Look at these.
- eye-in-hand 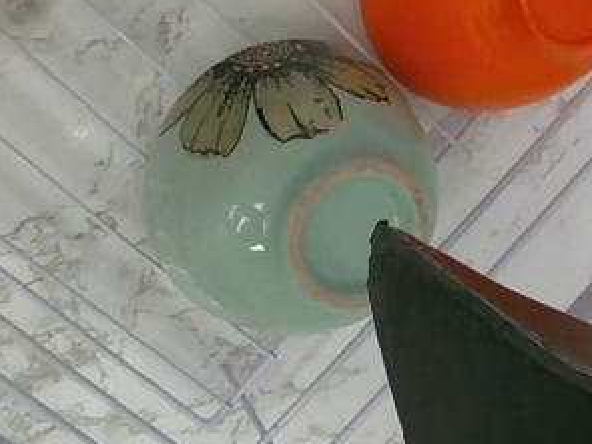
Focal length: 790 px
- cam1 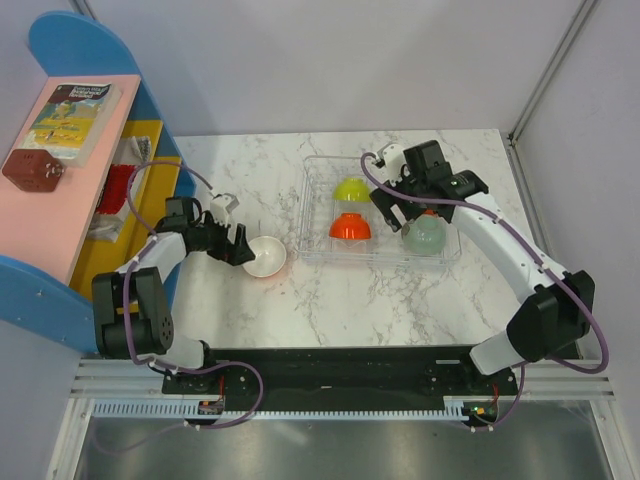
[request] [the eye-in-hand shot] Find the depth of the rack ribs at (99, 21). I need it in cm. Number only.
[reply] 30.3
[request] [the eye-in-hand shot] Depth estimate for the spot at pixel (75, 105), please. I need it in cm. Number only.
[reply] 31.0
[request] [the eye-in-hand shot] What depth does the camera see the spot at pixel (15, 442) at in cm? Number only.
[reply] 34.7
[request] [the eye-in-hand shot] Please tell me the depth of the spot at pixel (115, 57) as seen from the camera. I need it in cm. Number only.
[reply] 30.9
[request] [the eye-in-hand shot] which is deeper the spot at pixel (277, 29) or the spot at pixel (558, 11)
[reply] spot at pixel (277, 29)
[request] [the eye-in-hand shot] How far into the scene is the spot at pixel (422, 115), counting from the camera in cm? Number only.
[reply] 36.1
